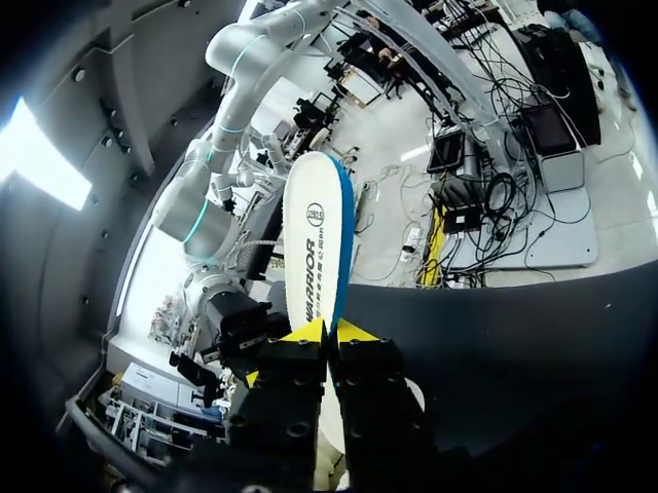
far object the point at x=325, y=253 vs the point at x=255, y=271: the point at x=255, y=271
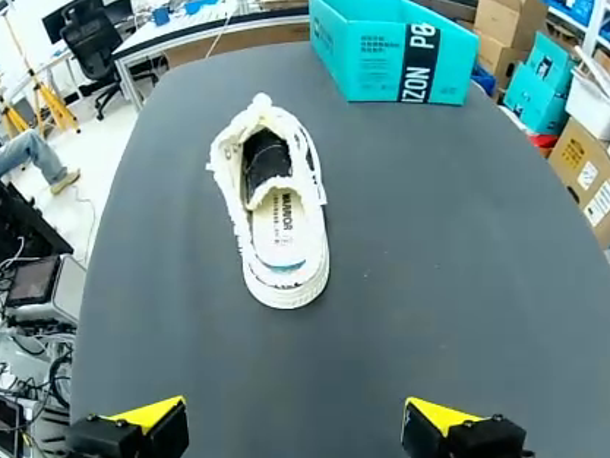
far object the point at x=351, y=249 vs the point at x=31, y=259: the point at x=31, y=259
